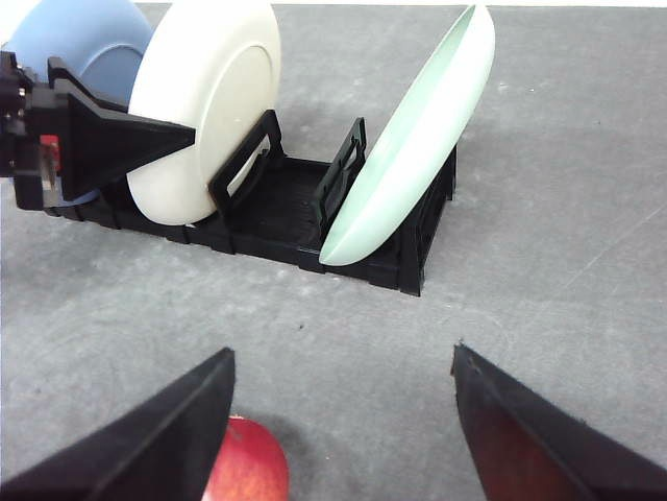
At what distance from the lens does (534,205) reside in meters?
0.398

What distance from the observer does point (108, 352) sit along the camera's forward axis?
367 mm

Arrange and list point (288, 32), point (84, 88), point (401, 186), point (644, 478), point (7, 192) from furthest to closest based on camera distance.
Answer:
point (288, 32), point (7, 192), point (84, 88), point (401, 186), point (644, 478)

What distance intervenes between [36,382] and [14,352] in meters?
0.043

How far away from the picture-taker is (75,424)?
0.334m

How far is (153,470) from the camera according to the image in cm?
8.0

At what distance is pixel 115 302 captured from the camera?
399mm

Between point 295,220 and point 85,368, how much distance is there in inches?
7.98

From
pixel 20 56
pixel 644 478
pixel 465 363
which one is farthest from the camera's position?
pixel 20 56

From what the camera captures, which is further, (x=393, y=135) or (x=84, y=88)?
(x=393, y=135)

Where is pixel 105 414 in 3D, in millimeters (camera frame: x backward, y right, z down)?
(-334, -167, 117)

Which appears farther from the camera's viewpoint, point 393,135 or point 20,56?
point 393,135

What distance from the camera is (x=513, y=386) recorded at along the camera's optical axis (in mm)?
100

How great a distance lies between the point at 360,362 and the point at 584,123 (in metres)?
0.320

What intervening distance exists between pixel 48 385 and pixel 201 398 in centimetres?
33.0

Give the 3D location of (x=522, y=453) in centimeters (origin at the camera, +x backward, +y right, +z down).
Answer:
(-8.6, 3.3, 3.7)

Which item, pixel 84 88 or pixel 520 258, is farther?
pixel 520 258

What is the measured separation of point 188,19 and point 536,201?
29.8 cm

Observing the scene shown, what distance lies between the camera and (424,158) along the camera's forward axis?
0.244 metres

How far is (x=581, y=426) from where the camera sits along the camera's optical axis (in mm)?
84

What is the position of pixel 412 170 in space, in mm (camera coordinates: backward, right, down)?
(-245, 36, -41)

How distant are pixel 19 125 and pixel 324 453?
0.842 feet

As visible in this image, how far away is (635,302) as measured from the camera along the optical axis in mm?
328
